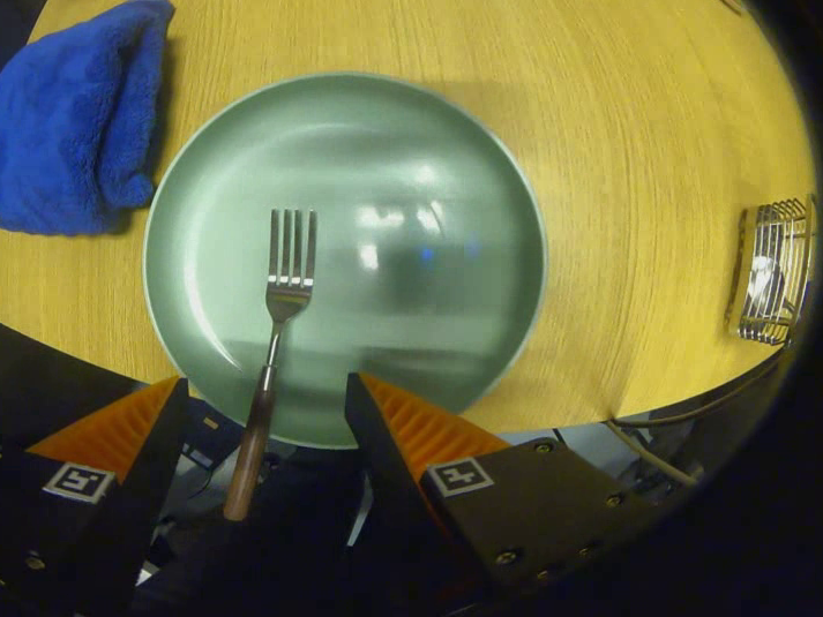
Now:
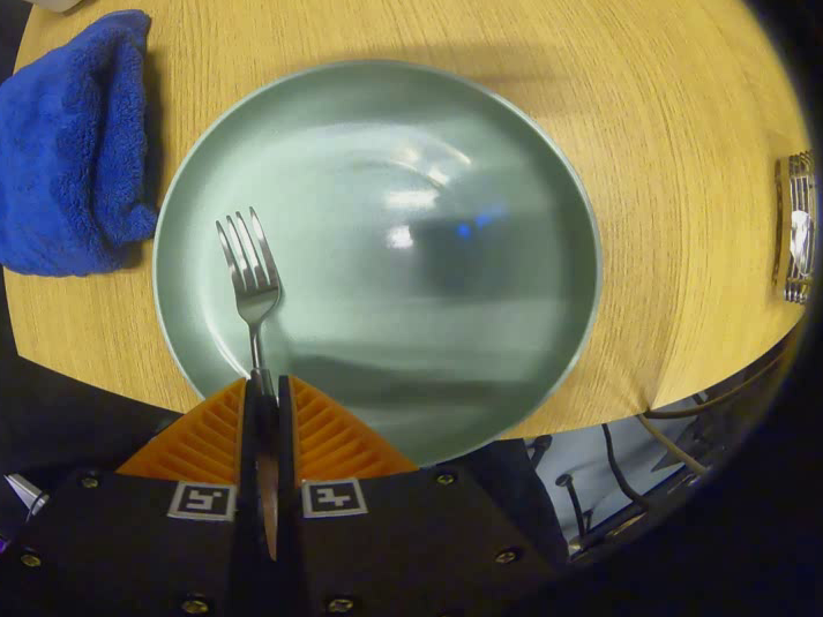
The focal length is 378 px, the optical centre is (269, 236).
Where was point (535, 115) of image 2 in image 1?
[505, 140]
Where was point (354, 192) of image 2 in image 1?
[338, 191]
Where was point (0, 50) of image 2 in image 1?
[15, 18]
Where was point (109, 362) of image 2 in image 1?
[77, 327]
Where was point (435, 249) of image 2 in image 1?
[401, 244]
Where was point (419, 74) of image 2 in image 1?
[411, 92]
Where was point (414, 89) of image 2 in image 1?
[404, 104]
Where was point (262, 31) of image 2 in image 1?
[278, 36]
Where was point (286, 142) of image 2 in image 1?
[284, 136]
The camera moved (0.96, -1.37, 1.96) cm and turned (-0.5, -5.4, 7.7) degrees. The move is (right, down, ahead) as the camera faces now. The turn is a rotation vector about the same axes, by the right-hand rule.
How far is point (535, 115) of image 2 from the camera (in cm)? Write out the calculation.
Same point in image 1: (505, 140)
Lens distortion: too large to triangulate
Estimated depth: about 13.6 cm
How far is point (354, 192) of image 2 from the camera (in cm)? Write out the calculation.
Same point in image 1: (338, 191)
Lens distortion: too large to triangulate
Estimated depth: about 17.0 cm
